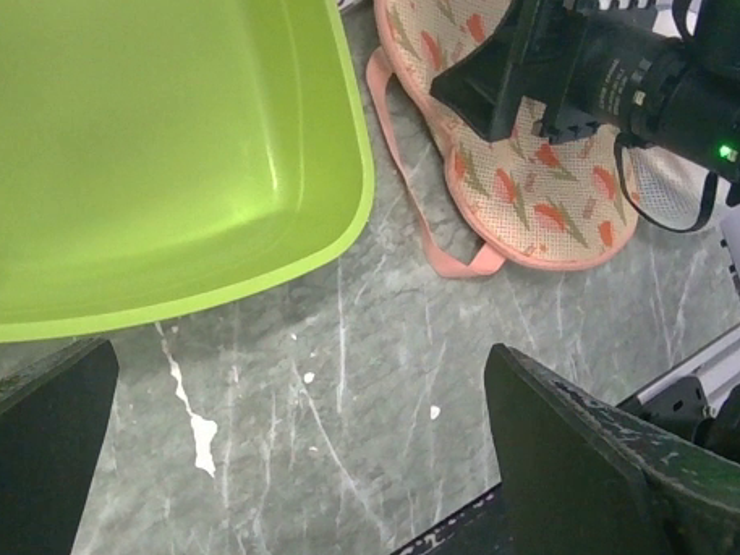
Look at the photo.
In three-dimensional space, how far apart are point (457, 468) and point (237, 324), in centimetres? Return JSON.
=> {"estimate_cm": 20.0}
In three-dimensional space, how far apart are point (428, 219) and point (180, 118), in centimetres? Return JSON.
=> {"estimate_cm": 20.3}
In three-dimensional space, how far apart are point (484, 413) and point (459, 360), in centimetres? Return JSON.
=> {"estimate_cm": 4.6}
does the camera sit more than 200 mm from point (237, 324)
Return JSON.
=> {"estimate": true}
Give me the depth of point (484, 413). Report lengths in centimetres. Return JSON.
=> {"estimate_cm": 54.3}
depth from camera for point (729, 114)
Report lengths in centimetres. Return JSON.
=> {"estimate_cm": 35.7}
